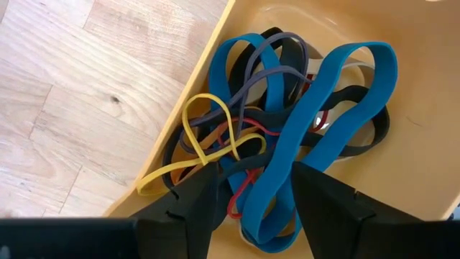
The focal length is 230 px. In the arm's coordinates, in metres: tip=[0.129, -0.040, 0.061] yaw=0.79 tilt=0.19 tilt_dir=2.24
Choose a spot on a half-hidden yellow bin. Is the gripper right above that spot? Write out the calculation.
Half-hidden yellow bin: pixel (406, 173)
Where the gripper would land: (246, 149)
Offset right in the picture ≈ 0.088 m
Offset up in the picture ≈ -0.008 m
Picture right, in the arm's axes = (cos(yaw), sin(yaw)) = (cos(0.79), sin(0.79)) = (0.704, 0.710)
Picture up, in the arm's axes = (-sin(yaw), cos(yaw)) = (-0.710, 0.704)
Move = offset right * picture right + offset up * picture up = 0.088 * (0.704, 0.710) + (-0.008) * (-0.710, 0.704) = (0.068, 0.057) m
New position = tip + move = (0.129, -0.040) + (0.068, 0.057) = (0.197, 0.017) m
Length of the move = sqrt(0.068^2 + 0.057^2) = 0.089 m
Lined up (within 0.02 m)? 0.089 >= 0.02, so no
